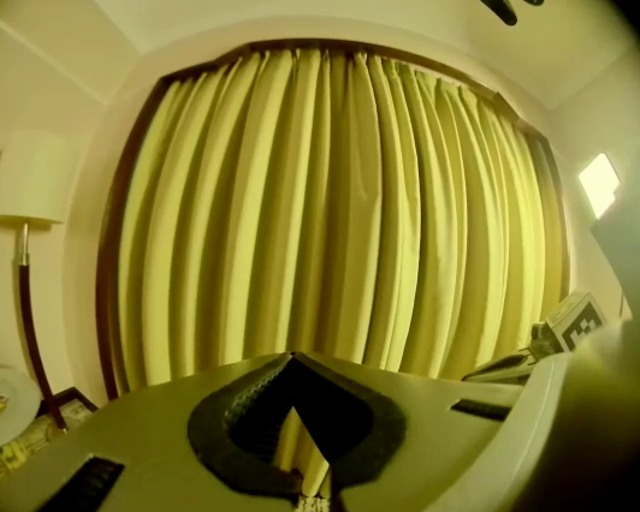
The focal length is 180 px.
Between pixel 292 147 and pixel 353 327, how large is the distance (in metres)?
0.693

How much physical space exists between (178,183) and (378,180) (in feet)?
2.574

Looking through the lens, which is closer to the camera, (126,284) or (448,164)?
(126,284)

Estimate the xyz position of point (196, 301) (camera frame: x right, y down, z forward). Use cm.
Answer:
(-46.2, 17.1, 57.6)

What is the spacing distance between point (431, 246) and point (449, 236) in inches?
3.79

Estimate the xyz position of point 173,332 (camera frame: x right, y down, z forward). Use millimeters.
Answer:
(-593, 318, 565)

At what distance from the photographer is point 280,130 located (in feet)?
2.199

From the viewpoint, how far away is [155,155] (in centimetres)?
57.7

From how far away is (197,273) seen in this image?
57.8cm

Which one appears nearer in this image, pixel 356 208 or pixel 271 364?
pixel 271 364

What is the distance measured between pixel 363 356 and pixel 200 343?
624 millimetres

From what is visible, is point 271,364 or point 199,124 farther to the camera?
point 199,124

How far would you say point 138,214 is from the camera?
0.544m

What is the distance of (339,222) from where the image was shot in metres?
0.650

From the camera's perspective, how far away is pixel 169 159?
0.564 m

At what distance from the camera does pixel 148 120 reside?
0.541m

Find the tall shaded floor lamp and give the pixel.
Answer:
(29, 179)

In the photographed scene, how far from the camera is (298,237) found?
62.2 centimetres
